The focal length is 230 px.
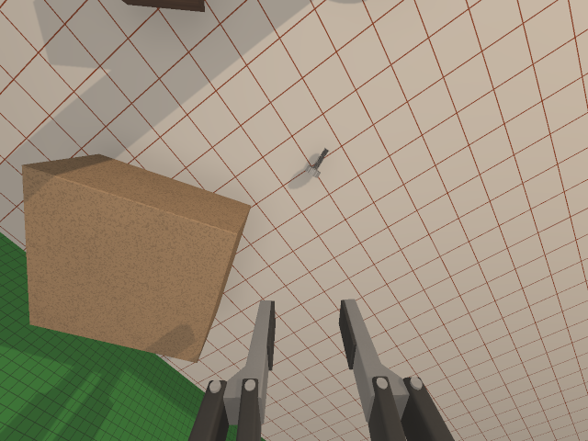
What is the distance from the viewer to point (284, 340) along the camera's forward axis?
0.321 metres

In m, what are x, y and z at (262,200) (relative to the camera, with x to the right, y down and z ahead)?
(-0.033, -0.021, 0.247)

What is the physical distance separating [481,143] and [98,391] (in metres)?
0.653

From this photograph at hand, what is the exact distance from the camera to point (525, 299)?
302 mm

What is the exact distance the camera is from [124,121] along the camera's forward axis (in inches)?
8.53

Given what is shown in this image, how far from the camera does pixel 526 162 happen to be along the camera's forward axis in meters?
0.237

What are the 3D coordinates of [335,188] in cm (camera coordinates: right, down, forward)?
(4.3, -3.3, 24.3)

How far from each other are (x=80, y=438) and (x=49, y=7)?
53.6 centimetres

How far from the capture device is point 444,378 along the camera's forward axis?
0.355 metres

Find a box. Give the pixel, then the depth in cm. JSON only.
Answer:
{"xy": [127, 254], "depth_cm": 18.7}

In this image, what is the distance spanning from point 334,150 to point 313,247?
0.356ft

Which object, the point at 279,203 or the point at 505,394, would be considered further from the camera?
the point at 505,394

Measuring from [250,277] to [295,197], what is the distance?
0.113 meters

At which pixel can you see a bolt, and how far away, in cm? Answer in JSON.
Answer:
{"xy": [317, 164], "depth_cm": 22.5}

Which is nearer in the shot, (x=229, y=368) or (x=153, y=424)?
(x=229, y=368)

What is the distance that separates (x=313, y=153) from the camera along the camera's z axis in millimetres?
230

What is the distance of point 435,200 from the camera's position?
25.0 centimetres

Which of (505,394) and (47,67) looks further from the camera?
(505,394)

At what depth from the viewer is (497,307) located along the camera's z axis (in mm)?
306
